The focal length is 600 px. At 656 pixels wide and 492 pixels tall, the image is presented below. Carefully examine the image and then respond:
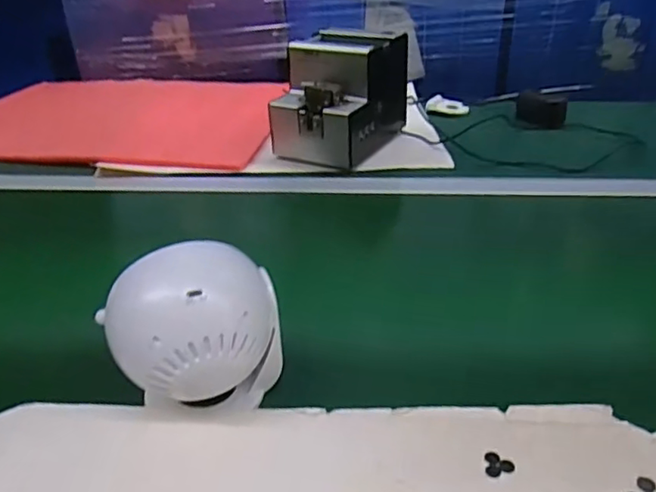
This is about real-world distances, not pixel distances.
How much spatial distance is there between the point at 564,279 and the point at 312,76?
632 mm

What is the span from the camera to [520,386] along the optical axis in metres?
1.15

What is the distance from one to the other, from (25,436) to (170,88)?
87.8cm

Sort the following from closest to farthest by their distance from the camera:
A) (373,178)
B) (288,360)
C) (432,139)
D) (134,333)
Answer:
(134,333)
(373,178)
(432,139)
(288,360)

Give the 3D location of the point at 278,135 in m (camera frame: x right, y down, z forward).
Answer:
(-0.068, -0.153, 0.834)

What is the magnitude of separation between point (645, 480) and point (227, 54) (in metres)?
1.01

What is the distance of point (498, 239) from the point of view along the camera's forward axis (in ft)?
3.89

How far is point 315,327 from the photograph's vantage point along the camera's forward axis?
1236 mm

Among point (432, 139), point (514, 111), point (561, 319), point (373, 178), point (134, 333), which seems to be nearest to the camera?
point (134, 333)

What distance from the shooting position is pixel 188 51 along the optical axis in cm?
114.5

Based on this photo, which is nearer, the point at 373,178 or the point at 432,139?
the point at 373,178

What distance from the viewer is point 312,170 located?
81.9cm

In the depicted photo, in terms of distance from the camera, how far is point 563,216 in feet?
3.68

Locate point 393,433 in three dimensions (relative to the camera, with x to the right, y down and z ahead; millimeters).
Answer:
(44, 124, 397)

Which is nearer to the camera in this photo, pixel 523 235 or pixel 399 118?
pixel 399 118

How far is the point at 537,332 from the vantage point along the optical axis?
3.765ft

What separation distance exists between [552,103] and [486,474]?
2.385 ft

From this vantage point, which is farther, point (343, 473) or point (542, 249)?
point (542, 249)

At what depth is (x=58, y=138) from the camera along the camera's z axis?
1011mm

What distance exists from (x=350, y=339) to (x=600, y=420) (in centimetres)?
85.5

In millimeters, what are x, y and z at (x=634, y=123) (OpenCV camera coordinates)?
(540, -216, 1050)

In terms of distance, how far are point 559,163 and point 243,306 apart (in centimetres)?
57.3

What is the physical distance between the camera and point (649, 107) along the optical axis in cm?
104.5
